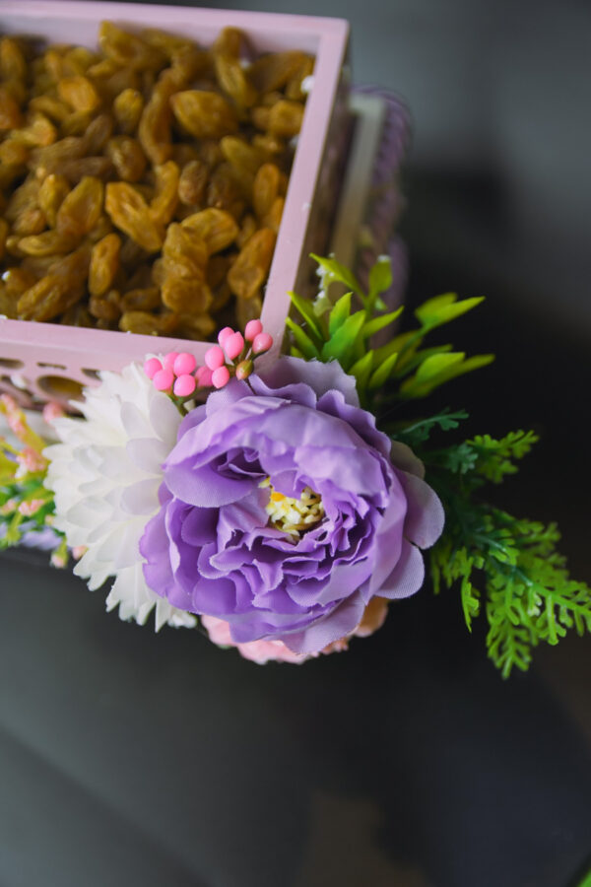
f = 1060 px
Measured across, the purple peony flower at <288, 509> comes to 2.9 inches.
The width across the green leaf sprig at <370, 320> works out to 1.6 inches.
In the real world, the longest dimension of the dried fruit at <252, 264> is about 0.9 inches.
Judging from the image, the white chrysanthemum flower at <115, 486> is about 2.6 inches long.
A grasp on the dried fruit at <252, 264> requires a jaw opening of about 0.4 inches.
Along its longest axis, the pink berry cluster at <216, 362> measures 1.3 inches.
The flower center stamen measures 0.6 inches across.
